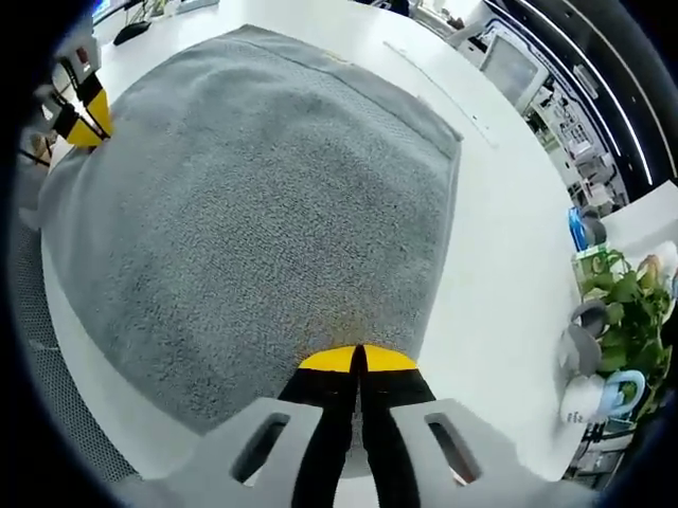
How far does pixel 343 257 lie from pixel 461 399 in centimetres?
14.7

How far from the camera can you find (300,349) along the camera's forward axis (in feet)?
0.336

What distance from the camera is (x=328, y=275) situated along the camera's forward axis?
0.119 metres

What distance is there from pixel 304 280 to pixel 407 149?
5.42 inches

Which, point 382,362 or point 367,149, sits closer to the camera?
point 382,362

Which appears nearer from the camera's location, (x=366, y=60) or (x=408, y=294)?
(x=408, y=294)

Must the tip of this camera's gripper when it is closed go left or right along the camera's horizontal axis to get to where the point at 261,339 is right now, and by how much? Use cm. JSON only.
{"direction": "left", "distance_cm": 5.5}

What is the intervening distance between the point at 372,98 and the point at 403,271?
0.168m

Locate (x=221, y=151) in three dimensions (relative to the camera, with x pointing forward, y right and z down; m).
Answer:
(0.116, -0.082, -0.060)

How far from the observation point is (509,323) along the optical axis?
17.4 centimetres

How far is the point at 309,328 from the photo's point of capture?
4.23 inches

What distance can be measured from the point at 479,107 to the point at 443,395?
48.5 cm

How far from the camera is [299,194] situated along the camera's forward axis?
127 millimetres

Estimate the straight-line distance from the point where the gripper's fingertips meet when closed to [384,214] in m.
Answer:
0.078

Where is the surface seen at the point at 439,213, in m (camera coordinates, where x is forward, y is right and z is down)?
(0.165, 0.069, -0.026)

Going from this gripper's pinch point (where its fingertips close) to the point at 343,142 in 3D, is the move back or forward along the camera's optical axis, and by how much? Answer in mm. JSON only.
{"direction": "forward", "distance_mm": 22}

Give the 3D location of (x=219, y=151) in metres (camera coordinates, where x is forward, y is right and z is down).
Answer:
(0.116, -0.083, -0.060)

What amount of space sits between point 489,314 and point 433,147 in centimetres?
16.6

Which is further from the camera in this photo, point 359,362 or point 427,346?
point 427,346

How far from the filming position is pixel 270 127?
13.3cm

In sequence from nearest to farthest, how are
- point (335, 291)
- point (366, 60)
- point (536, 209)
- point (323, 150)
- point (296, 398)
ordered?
1. point (296, 398)
2. point (335, 291)
3. point (323, 150)
4. point (366, 60)
5. point (536, 209)

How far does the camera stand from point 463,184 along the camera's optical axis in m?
0.202

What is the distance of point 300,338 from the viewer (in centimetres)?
10.4

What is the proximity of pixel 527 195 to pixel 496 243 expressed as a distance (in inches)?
7.40

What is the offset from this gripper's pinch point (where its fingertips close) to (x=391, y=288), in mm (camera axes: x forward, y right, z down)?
(2, 13, -31)

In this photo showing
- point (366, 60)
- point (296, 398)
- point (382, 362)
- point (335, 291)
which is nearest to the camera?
point (296, 398)

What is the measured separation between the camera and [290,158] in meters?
0.132
